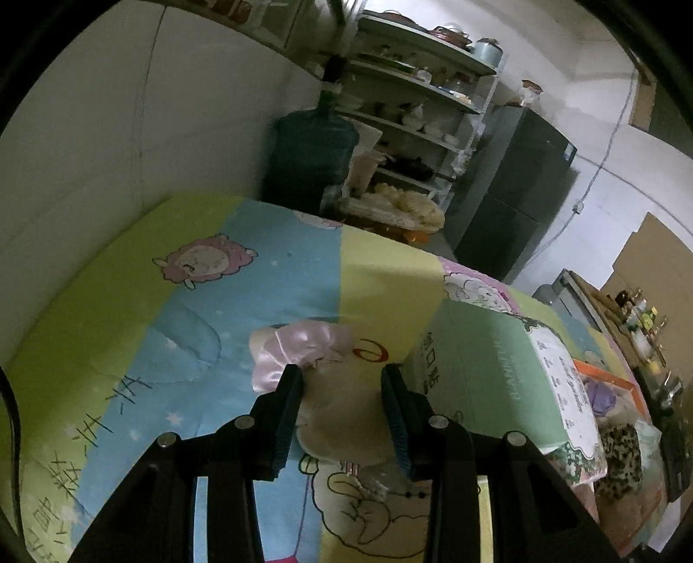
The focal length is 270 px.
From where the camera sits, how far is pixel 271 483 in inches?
4.14

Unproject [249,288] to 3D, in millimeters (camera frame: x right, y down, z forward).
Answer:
(-73, -11, 198)

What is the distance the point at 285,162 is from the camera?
73.2cm

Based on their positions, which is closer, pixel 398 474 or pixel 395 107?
pixel 398 474

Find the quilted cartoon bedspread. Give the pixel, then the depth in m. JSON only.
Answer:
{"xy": [259, 278], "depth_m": 0.210}

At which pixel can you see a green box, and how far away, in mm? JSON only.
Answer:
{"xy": [481, 380], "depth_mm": 103}

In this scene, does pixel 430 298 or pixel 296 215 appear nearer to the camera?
pixel 430 298

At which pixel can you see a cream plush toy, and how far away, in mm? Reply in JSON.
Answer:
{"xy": [342, 415], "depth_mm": 108}

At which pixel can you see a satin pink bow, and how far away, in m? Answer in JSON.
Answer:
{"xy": [298, 347], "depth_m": 0.134}

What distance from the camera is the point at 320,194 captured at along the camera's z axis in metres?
0.792

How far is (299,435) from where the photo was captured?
0.105m

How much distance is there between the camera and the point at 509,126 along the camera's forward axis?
47.83 inches

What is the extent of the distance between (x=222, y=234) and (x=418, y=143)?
6.374ft

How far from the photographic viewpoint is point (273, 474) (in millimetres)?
66

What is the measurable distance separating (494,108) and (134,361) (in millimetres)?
2381

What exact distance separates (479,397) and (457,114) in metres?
2.156

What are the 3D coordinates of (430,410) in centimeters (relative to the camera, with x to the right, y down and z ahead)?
(3.1, 3.8, 8.5)

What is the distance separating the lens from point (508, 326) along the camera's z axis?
0.136 meters

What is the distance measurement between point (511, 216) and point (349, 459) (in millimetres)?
2040

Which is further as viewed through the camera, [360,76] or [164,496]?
[360,76]

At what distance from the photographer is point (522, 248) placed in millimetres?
1787
